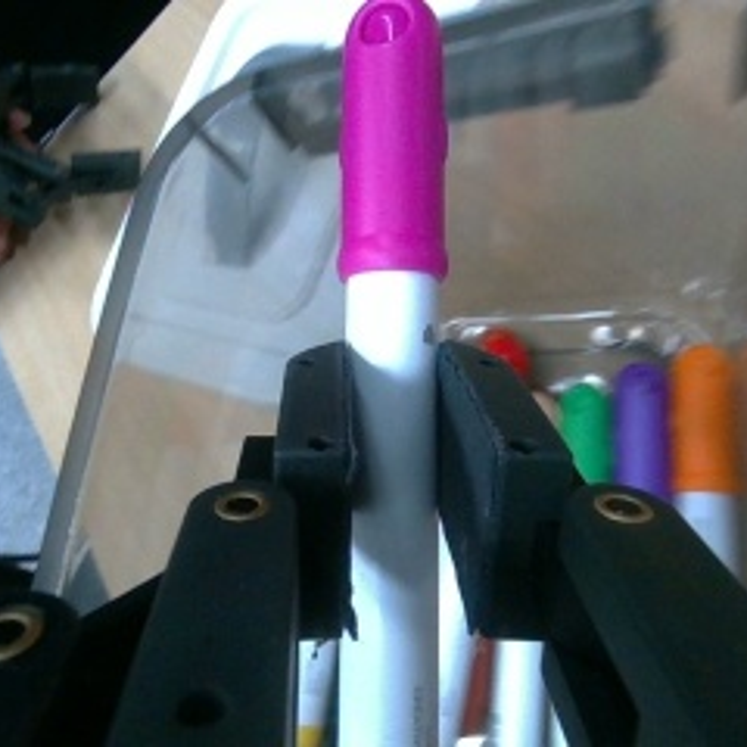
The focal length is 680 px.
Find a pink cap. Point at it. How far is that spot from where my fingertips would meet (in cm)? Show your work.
Where the fingertips would meet: pixel (379, 412), depth ≈ 11.2 cm
Pink cap: pixel (390, 141), depth ≈ 10.2 cm
Ahead = object depth - fingertip depth = 10.2 - 11.2 = -1.0 cm
Right of the fingertips ≈ 0.1 cm
Down from the fingertips ≈ -4.1 cm
Total distance = sqrt(ahead^2 + right^2 + down^2) = sqrt((-1.0)^2 + 0.1^2 + (-4.1)^2) = 4.2 cm
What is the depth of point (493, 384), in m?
0.09
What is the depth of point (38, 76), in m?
0.42
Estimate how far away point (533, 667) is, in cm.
20.7
